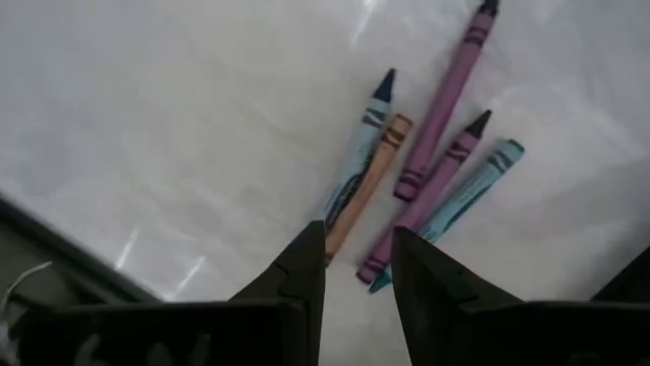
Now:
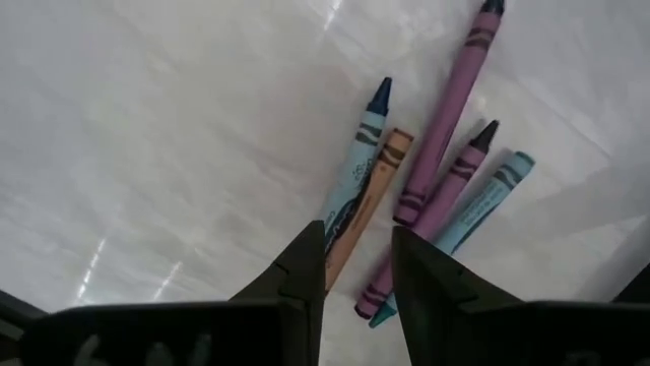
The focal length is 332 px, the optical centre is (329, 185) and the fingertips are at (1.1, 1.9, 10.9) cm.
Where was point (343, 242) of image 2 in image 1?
[347, 213]
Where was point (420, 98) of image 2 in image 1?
[421, 88]
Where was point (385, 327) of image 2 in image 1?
[384, 295]
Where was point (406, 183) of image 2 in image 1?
[406, 162]
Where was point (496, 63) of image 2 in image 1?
[493, 59]
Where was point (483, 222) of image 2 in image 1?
[476, 201]
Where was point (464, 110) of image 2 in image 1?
[460, 100]
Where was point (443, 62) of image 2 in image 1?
[443, 57]
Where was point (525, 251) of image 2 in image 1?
[518, 232]
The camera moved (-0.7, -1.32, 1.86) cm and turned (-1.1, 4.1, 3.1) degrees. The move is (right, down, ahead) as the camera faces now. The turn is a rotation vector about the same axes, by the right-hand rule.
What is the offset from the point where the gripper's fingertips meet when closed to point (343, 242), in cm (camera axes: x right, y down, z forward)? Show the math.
In image 1: (347, 213)
Lens distortion: small
Corrected for the turn = (347, 213) rotated by (1.1, -4.1, -3.1) degrees = (325, 206)
Shift in y = 206 - 242 = -36 px
Pixels from centre = 206 - 185 = 21 px
Depth = (focal length * move down - pixels from centre * move ahead) / shift = (332 * (-1.32) - 21 * 1.86) / (-36) = (-438.24 - 39.06) / (-36) = -477.3 / (-36) = 13.3 cm
Right of the camera = (x - centre x) * depth / focal length = (343 - 329) * 13.3 / 332 = 0.6 cm
Down from the camera = (y - centre y) * depth / focal length = (242 - 185) * 13.3 / 332 = 2.3 cm
Offset = (right, down, depth) - fingertips = (0.6, 2.3, 13.3) - (1.1, 1.9, 10.9) = (-0.5, 0.4, 2.4) cm
Between the fingers? no
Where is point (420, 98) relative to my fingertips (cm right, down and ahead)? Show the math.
In image 1: (421, 88)
Lens distortion: small
Corrected for the turn = (421, 88) rotated by (1.1, -4.1, -3.1) degrees = (391, 79)
Shift in x = 391 - 420 = -29 px
Pixels from centre = 391 - 329 = 62 px
Depth = (focal length * move right - pixels from centre * move ahead) / shift = (332 * (-0.7) - 62 * 1.86) / (-29) = (-232.4 - 115.32) / (-29) = -347.72 / (-29) = 12.0 cm
Right of the camera = (x - centre x) * depth / focal length = (420 - 329) * 12.0 / 332 = 3.3 cm
Down from the camera = (y - centre y) * depth / focal length = (98 - 185) * 12.0 / 332 = -3.1 cm
Offset = (right, down, depth) - fingertips = (3.3, -3.1, 12.0) - (1.1, 1.9, 10.9) = (2.2, -5.0, 1.1) cm
Between the fingers? no
